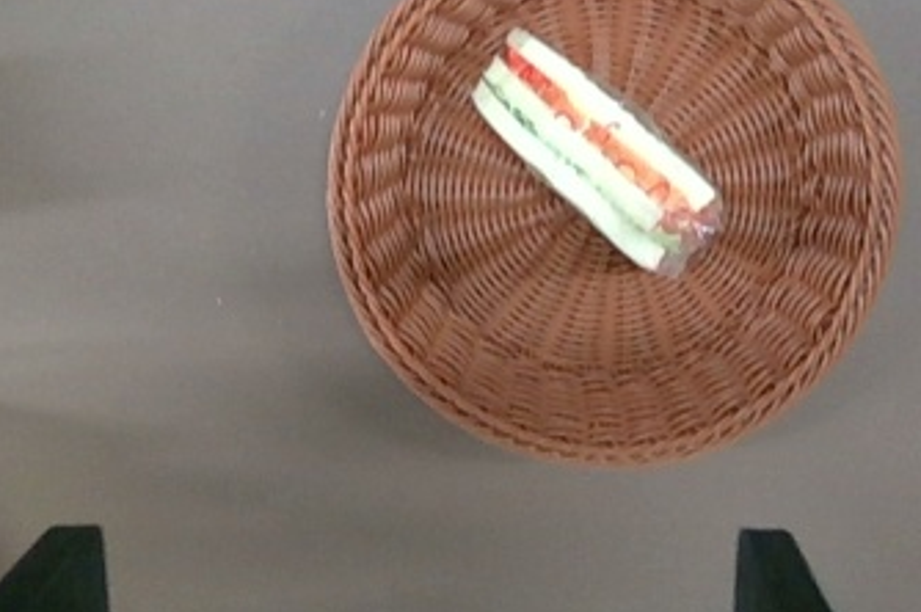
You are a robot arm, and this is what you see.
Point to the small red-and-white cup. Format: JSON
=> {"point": null}
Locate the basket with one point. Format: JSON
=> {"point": [420, 329]}
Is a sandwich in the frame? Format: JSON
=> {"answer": true}
